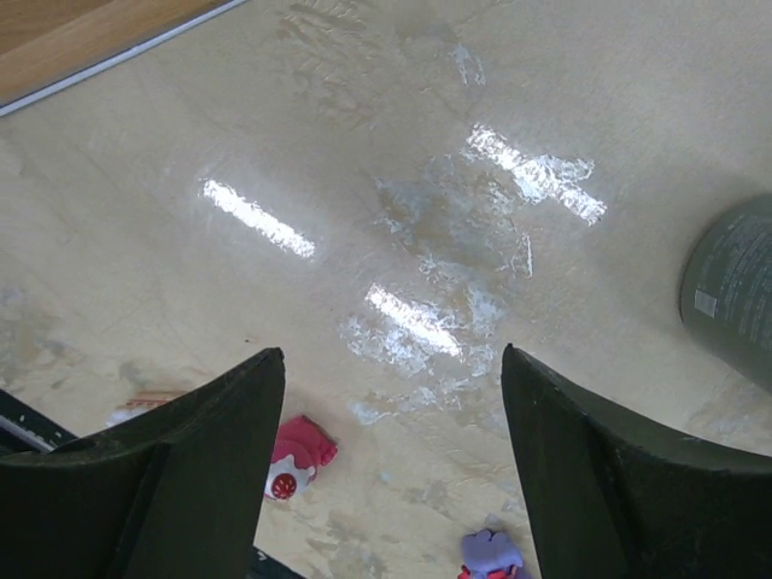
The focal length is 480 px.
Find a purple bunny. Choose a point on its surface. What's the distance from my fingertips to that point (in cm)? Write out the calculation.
Where the fingertips would meet: pixel (391, 354), depth ≈ 14.9 cm
Purple bunny: pixel (489, 551), depth ≈ 29.5 cm
Ahead = object depth - fingertip depth = 29.5 - 14.9 = 14.6 cm
Right of the fingertips ≈ 6.0 cm
Down from the fingertips ≈ 14.2 cm
Distance = sqrt(ahead^2 + right^2 + down^2) = sqrt(14.6^2 + 6.0^2 + 14.2^2) = 21.2 cm
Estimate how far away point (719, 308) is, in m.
0.22
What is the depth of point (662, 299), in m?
0.26
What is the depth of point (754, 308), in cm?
19.3
